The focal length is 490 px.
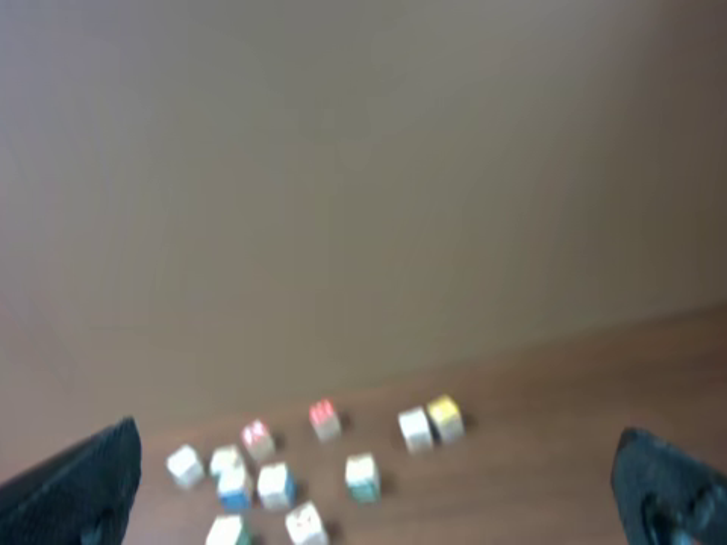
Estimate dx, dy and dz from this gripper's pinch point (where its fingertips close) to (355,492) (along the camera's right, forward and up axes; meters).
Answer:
(-0.011, 0.440, -0.206)

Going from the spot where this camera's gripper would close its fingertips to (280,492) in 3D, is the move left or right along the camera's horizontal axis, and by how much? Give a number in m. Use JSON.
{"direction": "left", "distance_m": 0.094}

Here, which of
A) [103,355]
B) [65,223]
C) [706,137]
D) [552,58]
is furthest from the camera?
[103,355]

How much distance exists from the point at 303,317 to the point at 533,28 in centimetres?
43.8

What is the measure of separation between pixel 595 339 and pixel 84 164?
0.679m

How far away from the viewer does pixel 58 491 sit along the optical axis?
0.236 ft

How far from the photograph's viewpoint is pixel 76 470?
0.250 feet

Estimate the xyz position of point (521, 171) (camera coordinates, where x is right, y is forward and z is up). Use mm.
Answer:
(187, 574, 119)

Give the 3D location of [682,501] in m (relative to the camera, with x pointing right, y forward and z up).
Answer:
(0.049, 0.073, -0.035)

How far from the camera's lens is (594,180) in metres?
0.579

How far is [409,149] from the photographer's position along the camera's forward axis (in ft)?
1.842

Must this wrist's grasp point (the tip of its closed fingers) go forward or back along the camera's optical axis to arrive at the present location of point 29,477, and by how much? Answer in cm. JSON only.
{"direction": "back", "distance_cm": 2.4}

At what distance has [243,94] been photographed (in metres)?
0.536

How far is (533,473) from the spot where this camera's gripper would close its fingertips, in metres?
0.480

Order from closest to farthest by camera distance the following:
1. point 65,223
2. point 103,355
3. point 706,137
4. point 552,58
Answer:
point 552,58 → point 706,137 → point 65,223 → point 103,355

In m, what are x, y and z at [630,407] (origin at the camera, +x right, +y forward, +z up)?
(0.302, 0.543, -0.153)

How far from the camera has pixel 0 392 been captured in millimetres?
721

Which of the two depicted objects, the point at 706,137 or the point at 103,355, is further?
the point at 103,355

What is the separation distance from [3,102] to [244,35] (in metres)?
0.276

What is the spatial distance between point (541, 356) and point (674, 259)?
0.699ft

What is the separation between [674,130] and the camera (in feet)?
1.815

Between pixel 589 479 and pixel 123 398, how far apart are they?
0.628 m

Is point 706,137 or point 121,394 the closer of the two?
point 706,137

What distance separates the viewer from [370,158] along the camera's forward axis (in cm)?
56.6

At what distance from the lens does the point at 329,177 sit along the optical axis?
1.889 ft

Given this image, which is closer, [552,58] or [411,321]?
[552,58]

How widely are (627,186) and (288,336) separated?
47.3 cm
